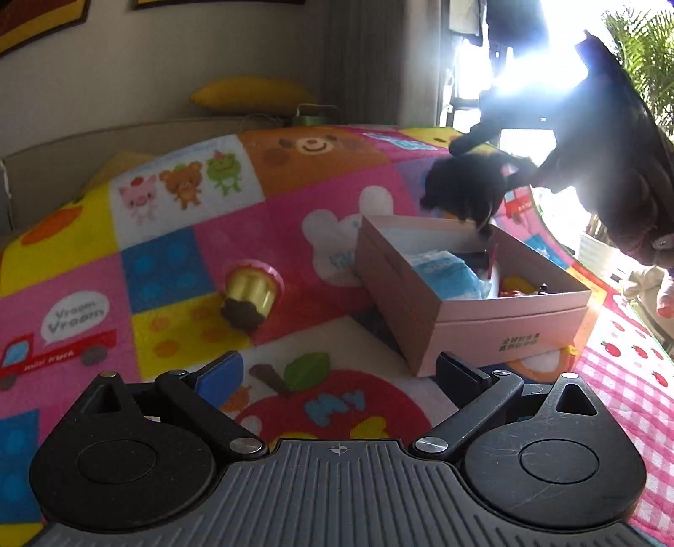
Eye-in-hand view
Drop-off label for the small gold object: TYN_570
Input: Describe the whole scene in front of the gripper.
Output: A brightly coloured patchwork covering with cartoon animals and fruit is spread out in a room, with a pink box of mixed items and a small gold and dark object resting on it. A dark robotic-looking arm reaches in from the right above the box. Bright light comes in from the right, near a green plant.
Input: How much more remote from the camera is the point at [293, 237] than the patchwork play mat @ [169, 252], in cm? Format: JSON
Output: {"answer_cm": 6}
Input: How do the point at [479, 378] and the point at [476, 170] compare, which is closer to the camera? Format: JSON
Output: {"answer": "point at [479, 378]"}
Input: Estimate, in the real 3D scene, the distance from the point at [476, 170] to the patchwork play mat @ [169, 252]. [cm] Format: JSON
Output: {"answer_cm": 33}
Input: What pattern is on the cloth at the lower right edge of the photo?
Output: It has a pink and white checked gingham pattern.
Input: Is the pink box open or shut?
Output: Open at the top
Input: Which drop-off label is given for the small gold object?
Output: The drop-off label for the small gold object is TYN_570.
